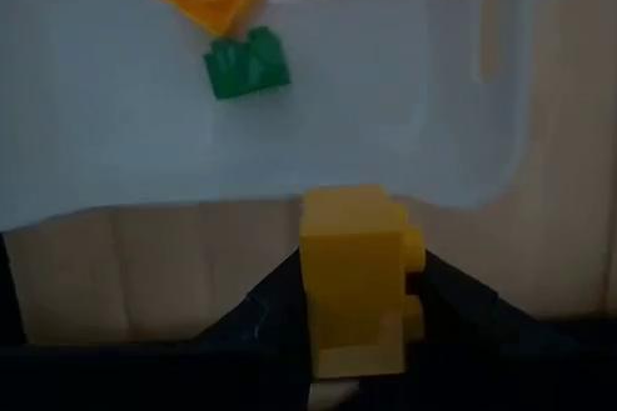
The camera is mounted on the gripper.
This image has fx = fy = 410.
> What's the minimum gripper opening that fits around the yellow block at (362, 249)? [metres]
0.020 metres.
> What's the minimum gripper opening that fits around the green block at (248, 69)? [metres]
0.022 metres.
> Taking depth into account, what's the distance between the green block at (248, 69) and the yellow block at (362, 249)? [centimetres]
13.0 centimetres.
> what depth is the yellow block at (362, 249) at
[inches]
3.1 inches.
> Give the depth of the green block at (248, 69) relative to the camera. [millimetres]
182 millimetres.
